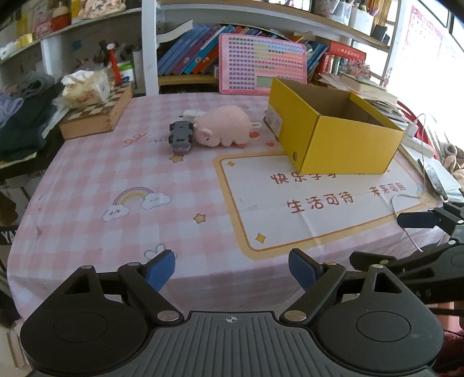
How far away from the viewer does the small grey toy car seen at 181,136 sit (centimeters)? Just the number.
36.1
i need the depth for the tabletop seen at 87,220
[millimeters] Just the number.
264
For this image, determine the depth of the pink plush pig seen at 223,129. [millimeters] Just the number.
377
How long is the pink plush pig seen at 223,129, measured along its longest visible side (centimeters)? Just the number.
10.9
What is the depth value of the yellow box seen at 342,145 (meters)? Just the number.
0.336
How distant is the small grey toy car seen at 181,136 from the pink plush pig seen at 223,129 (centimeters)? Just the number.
7.7
